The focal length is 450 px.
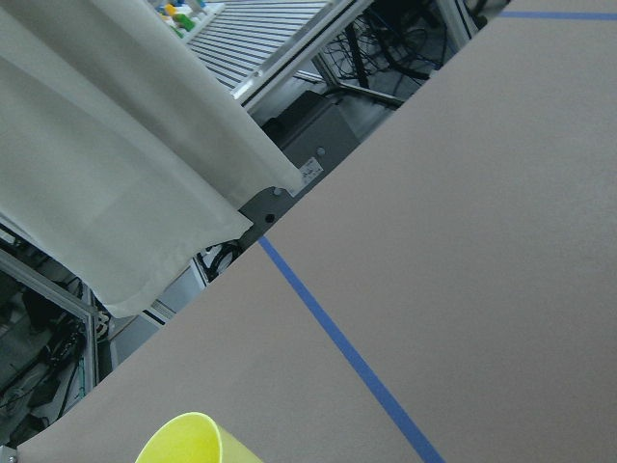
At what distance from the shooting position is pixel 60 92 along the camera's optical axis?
81.9cm

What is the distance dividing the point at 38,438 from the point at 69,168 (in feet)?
1.977

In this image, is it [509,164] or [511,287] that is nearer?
[511,287]

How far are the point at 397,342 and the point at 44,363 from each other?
2416 mm

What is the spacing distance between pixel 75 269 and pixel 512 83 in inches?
36.92

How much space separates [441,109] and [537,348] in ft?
0.985

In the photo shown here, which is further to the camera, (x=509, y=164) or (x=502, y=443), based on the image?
(x=509, y=164)

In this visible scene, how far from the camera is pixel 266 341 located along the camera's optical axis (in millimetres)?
416

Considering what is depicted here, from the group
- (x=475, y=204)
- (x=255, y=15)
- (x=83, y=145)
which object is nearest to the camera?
(x=475, y=204)

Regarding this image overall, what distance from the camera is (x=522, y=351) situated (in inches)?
11.12

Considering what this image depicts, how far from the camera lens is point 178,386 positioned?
1.460 feet

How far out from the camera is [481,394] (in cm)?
28.0

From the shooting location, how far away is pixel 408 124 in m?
0.509

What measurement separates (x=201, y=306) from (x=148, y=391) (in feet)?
0.336

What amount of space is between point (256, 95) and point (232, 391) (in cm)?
79.0

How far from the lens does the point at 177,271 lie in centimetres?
110.6

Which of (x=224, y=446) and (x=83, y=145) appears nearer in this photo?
(x=224, y=446)

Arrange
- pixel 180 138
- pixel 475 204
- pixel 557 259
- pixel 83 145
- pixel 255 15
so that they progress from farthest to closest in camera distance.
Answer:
pixel 255 15 → pixel 180 138 → pixel 83 145 → pixel 475 204 → pixel 557 259

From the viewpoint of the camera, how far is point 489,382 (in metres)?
0.282

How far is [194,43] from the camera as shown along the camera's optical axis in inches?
61.81

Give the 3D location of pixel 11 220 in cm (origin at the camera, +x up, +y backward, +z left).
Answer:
(2.8, -95.4, 63.6)

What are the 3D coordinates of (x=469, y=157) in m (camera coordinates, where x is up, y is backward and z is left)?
(0.071, -0.420, -0.152)

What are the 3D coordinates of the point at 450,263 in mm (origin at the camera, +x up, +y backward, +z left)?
(-24, -356, -113)
